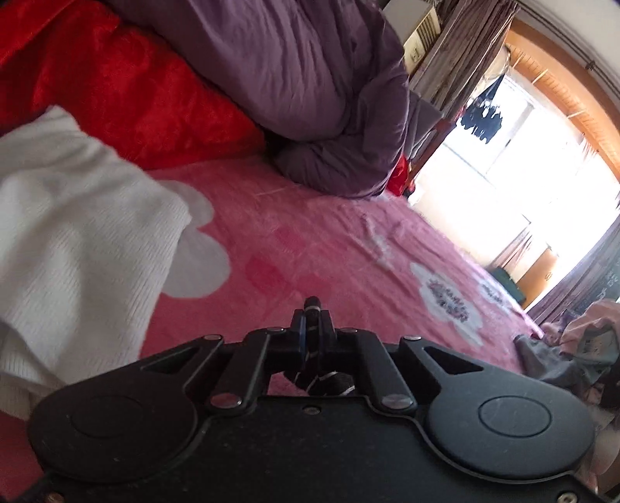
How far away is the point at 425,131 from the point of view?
124.5 cm

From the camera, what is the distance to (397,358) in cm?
8.9

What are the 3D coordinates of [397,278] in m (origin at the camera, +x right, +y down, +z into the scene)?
(0.144, 0.046, 0.465)

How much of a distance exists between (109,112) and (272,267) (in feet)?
0.801

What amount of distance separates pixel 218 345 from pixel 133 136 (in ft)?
0.910

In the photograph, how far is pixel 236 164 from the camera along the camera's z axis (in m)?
0.458

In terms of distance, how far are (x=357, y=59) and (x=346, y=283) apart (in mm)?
463

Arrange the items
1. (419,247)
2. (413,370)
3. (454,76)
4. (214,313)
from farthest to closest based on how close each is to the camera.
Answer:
(454,76), (419,247), (214,313), (413,370)

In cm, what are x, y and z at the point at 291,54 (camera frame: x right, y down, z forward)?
(-3.0, -29.9, 36.5)

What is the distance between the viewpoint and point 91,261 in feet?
0.411

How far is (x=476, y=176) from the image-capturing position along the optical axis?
2990 mm

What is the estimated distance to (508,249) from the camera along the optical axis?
2.951m

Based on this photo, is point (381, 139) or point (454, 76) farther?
point (454, 76)

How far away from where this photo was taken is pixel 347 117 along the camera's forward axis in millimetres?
557

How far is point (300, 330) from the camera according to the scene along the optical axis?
0.109 metres

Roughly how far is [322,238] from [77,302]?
0.347 meters

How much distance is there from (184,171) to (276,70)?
19.6cm

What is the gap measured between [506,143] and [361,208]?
3283 millimetres

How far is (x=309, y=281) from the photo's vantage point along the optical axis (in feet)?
1.076

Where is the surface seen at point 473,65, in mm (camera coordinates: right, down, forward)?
(1198, -1372, 1555)

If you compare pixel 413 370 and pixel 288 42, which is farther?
pixel 288 42

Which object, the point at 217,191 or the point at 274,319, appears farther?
the point at 217,191

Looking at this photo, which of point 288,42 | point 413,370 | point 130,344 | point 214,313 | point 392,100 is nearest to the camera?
point 413,370
